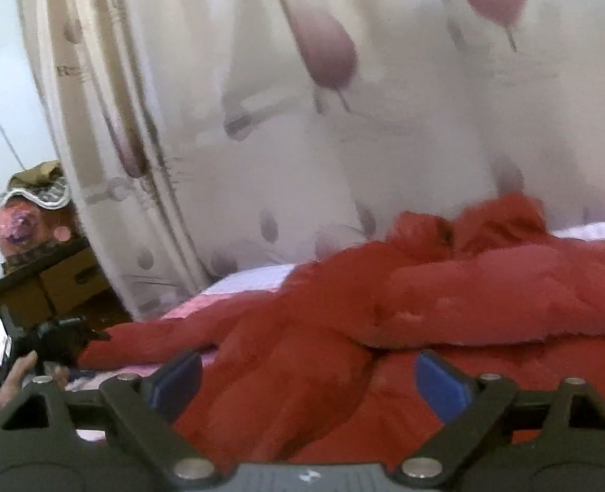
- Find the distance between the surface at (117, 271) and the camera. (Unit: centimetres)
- 110.6 centimetres
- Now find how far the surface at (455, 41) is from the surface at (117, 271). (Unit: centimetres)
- 107.8 centimetres
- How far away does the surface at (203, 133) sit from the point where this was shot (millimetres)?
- 787 millimetres
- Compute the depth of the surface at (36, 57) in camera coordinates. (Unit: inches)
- 40.7 inches
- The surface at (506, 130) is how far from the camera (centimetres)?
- 47.5 centimetres
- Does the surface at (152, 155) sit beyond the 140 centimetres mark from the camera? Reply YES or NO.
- NO
